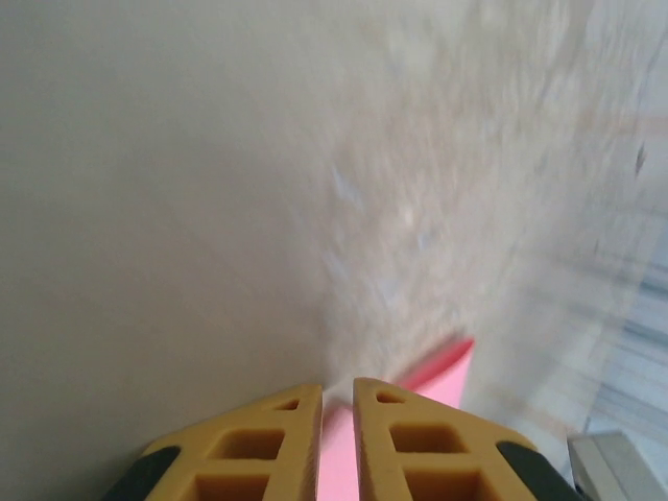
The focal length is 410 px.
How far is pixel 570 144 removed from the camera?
0.165 meters

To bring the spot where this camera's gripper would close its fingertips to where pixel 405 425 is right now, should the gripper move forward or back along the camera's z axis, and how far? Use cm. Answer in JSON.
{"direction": "back", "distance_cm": 2.3}

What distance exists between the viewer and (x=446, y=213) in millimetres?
110

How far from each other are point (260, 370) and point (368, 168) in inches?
1.78

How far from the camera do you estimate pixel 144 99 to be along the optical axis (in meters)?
0.049

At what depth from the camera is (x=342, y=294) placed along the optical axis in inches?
3.52

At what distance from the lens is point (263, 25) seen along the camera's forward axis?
57 millimetres

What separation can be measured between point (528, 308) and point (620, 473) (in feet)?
0.239

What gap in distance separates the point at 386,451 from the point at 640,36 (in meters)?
0.222

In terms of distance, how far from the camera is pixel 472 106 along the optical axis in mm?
102

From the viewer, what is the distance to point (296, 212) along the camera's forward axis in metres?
0.073

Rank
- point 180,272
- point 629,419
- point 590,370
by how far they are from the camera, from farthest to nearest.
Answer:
point 629,419, point 590,370, point 180,272

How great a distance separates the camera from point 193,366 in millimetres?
67

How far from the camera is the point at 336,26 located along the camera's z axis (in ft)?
0.216

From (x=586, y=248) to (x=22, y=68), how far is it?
277 mm

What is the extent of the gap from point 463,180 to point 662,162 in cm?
35.2

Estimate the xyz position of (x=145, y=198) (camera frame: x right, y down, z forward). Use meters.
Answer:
(-0.024, -0.006, 0.053)

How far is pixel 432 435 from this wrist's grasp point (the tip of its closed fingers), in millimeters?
28

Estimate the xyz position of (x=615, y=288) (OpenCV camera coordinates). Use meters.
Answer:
(0.279, 0.040, 0.393)

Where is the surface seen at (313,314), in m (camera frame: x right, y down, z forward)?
(-0.003, 0.014, 0.084)

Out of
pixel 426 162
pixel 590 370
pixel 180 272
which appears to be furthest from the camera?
pixel 590 370

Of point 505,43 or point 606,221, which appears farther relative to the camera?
point 606,221

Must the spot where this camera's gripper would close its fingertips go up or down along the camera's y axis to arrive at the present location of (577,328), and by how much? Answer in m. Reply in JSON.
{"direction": "down", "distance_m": 0.029}

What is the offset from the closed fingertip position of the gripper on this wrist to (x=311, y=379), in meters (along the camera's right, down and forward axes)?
(-0.005, -0.005, -0.002)

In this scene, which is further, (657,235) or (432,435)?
(657,235)

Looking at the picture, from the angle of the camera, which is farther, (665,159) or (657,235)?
(657,235)

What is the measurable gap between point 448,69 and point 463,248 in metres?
0.055
